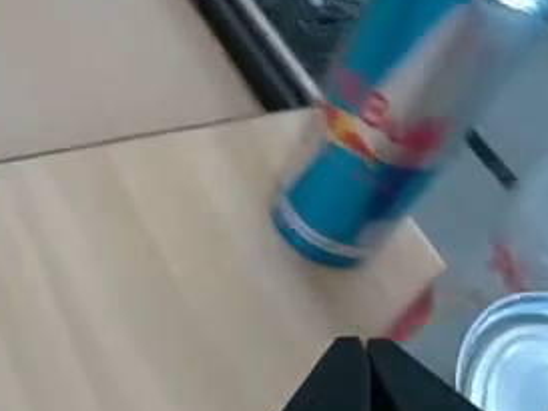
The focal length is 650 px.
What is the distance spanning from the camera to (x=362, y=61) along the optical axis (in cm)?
21.0

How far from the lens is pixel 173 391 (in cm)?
21.9

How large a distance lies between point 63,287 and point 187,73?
208mm

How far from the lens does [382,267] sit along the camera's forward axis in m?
0.282

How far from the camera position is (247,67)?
411 millimetres

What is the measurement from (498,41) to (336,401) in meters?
0.143

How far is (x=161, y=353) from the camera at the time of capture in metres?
0.226

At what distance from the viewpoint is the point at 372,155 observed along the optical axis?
221mm

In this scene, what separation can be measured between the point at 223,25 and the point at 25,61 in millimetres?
122

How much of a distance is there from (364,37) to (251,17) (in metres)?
0.233

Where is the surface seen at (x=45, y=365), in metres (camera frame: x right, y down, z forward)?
(-0.074, 0.052, 0.211)

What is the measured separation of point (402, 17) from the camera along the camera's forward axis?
0.195 meters

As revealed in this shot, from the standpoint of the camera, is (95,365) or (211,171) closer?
(95,365)

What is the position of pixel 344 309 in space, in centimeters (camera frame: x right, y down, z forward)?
(2.9, 4.3, 26.4)

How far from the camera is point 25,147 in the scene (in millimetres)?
331

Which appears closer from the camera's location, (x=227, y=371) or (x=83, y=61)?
(x=227, y=371)

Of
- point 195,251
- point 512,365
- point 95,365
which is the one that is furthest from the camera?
point 195,251

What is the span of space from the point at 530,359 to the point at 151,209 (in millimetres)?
168

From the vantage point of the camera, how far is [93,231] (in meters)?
0.250

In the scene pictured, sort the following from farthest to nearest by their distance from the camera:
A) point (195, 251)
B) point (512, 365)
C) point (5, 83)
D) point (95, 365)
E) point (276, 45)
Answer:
point (276, 45) → point (5, 83) → point (195, 251) → point (95, 365) → point (512, 365)

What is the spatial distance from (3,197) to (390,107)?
0.146m

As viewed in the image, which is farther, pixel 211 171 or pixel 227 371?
pixel 211 171

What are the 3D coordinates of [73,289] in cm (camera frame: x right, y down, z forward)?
(-7.1, 3.0, 23.2)
